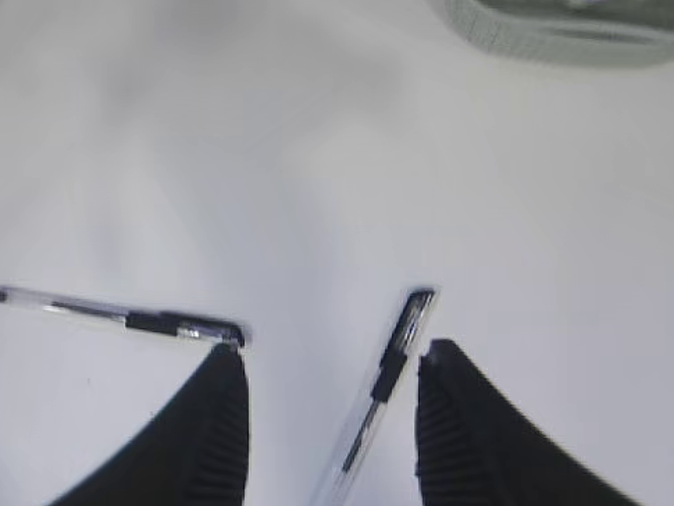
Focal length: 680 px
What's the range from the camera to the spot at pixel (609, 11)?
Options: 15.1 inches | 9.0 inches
15.1 inches
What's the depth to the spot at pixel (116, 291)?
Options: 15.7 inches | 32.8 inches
15.7 inches
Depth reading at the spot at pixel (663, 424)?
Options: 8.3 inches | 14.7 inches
14.7 inches
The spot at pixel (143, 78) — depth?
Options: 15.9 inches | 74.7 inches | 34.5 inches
15.9 inches
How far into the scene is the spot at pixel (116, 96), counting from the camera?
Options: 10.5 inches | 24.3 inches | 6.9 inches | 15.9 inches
15.9 inches
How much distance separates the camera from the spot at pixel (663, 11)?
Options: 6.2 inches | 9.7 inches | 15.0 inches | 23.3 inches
15.0 inches
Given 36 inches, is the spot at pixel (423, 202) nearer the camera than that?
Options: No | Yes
Yes
